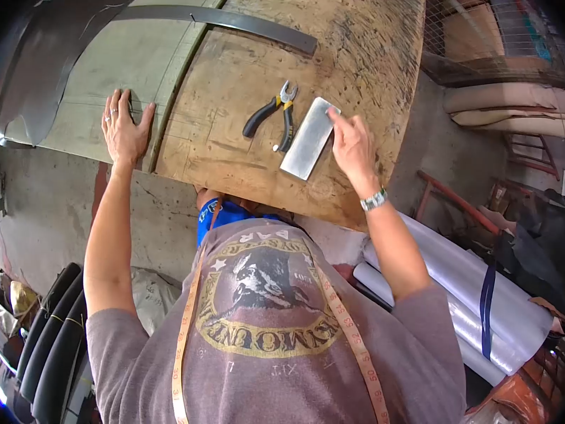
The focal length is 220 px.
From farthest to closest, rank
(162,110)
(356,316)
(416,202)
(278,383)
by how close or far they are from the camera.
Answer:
(416,202), (162,110), (356,316), (278,383)

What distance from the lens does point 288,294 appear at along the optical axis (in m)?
0.242

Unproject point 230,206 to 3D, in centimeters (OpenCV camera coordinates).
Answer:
(-15.3, -1.5, 62.3)

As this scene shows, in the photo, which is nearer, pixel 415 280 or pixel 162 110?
pixel 415 280

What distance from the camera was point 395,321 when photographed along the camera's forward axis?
0.239 metres

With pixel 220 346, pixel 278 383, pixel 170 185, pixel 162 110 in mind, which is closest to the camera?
pixel 278 383

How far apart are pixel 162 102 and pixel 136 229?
115.5 centimetres

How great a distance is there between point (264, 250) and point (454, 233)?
5.901 feet

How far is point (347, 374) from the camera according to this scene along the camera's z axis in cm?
15.3

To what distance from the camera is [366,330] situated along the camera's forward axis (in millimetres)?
220

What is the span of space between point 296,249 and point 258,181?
0.186 m

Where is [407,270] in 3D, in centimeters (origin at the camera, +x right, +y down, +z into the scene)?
(21.2, 9.7, 31.4)

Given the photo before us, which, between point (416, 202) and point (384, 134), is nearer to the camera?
point (384, 134)

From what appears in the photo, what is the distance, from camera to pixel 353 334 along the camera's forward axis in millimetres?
200

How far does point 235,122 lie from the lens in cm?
42.2

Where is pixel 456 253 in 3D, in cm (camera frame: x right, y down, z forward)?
(85.5, 19.3, 79.4)

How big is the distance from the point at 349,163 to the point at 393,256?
0.185 meters

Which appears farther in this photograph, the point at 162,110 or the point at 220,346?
the point at 162,110

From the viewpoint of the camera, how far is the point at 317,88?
0.430 metres

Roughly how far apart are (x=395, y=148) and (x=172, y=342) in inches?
24.56

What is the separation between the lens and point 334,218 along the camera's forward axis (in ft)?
1.746

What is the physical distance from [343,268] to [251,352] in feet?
4.893

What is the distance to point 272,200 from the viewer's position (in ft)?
1.599
